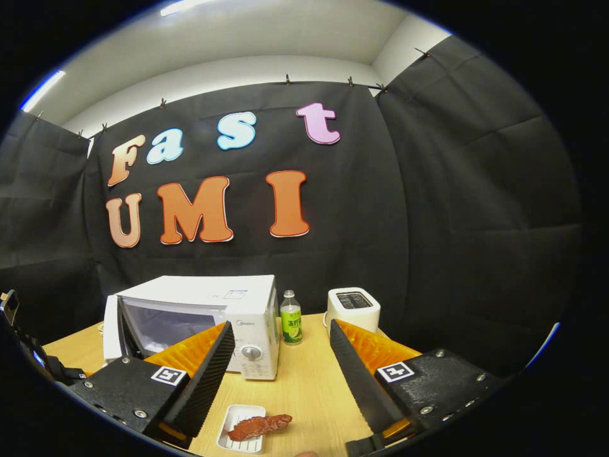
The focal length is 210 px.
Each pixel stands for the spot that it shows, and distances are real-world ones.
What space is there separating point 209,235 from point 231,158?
1.315 ft

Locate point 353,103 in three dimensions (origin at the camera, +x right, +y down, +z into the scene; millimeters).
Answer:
(292, -774, 904)

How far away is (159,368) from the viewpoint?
5.6cm

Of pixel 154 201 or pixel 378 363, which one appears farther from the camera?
pixel 154 201

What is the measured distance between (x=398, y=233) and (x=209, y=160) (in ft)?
3.07

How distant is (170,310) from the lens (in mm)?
352

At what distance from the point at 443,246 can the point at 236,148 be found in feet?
3.32

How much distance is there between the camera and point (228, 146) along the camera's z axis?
2.671 ft

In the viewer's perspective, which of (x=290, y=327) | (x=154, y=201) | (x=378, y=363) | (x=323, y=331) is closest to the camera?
(x=378, y=363)

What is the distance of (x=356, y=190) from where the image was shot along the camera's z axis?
0.87m

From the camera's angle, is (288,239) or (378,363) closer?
(378,363)

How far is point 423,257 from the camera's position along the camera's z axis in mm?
794

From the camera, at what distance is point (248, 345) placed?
33.3 centimetres

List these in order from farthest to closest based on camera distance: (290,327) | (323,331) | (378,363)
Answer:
(323,331) → (290,327) → (378,363)

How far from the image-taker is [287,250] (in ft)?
2.74

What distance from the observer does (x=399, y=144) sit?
89.8cm

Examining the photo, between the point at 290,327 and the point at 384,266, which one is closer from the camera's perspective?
the point at 290,327

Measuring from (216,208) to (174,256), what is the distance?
322mm

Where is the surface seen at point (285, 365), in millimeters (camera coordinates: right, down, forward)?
(-36, 417, 428)

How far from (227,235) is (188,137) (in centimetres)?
59.9

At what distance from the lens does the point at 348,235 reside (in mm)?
857

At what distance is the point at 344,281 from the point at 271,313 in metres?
0.50

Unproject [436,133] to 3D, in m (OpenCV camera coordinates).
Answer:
(0.609, -0.478, 0.679)
